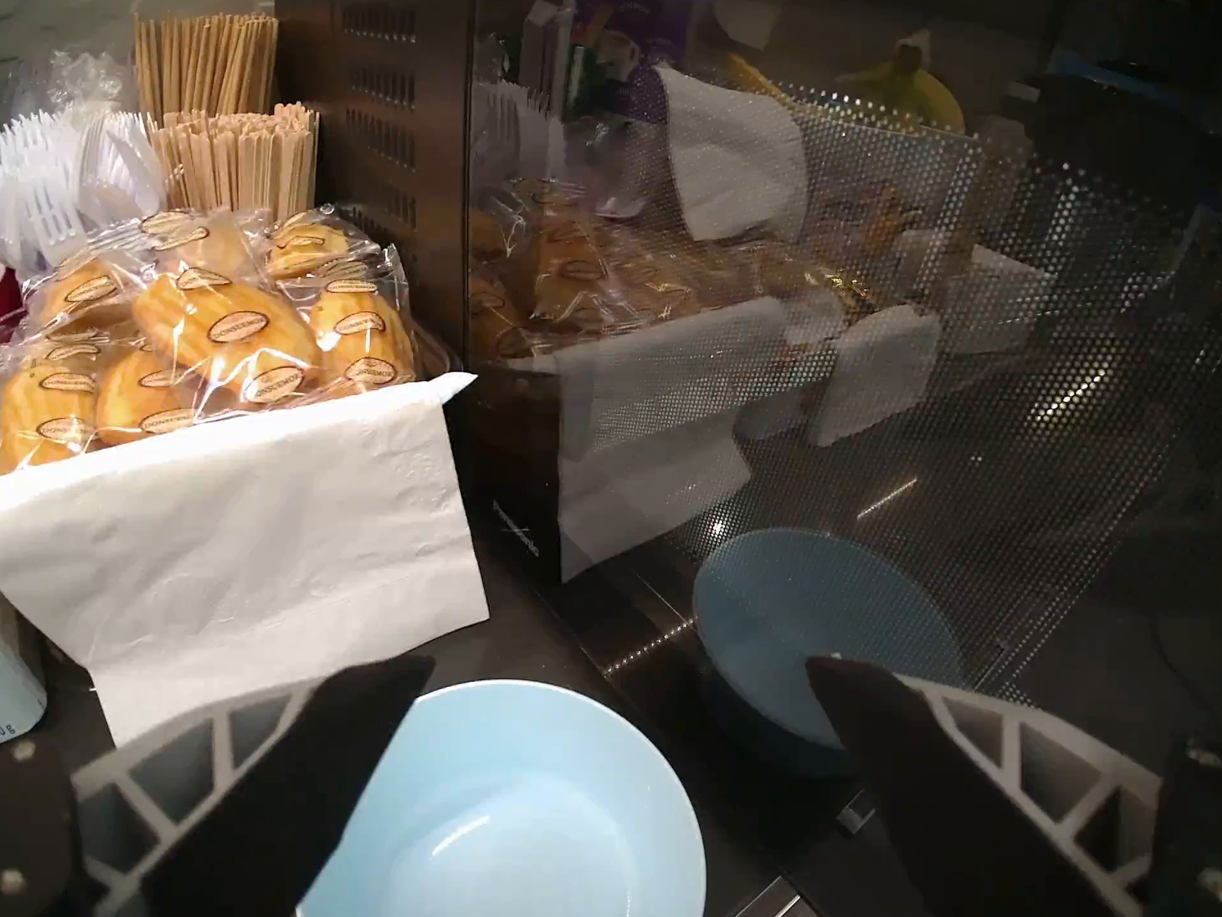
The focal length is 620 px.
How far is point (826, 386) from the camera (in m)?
0.160
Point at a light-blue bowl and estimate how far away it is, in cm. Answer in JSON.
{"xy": [513, 892], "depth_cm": 20.4}
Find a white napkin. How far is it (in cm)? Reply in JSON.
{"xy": [231, 526], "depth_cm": 20.9}
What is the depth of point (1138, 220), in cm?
9.6
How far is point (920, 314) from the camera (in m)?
0.135
